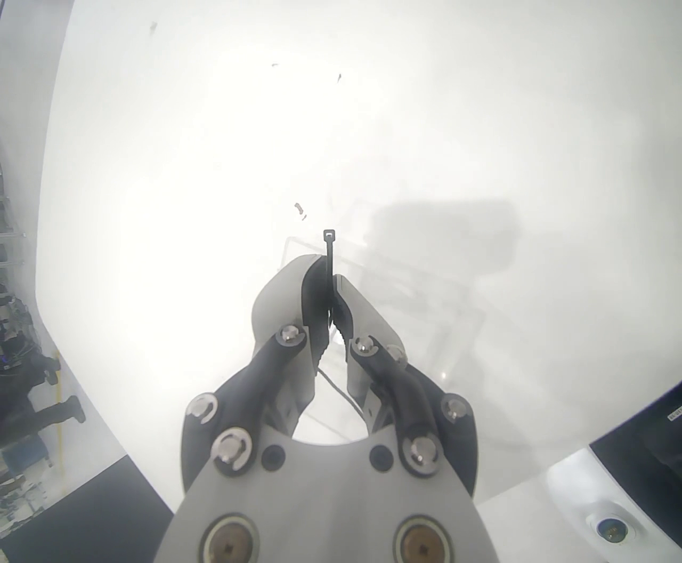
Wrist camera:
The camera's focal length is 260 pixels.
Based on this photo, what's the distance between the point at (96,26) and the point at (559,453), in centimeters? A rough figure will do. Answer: Estimated: 52 centimeters.
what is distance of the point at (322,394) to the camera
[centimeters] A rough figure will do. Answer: It's roughly 20 centimeters from the lens.
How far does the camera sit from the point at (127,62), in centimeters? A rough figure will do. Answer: Its depth is about 21 centimeters.
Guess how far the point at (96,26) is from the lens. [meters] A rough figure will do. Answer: Roughly 0.22 meters from the viewpoint.
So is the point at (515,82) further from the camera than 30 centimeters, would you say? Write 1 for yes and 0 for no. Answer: 0
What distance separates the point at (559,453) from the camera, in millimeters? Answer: I'd say 131 millimeters.
